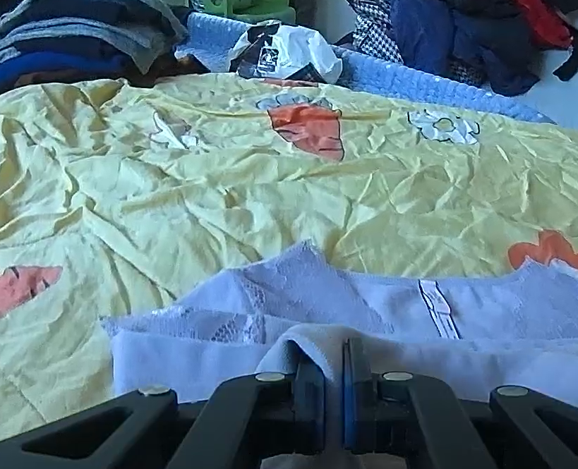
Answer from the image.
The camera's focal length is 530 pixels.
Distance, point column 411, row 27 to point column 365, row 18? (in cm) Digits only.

20.8

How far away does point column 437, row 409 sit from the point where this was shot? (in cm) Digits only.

8.3

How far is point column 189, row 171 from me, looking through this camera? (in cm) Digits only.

46.9

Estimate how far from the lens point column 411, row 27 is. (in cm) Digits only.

142.1

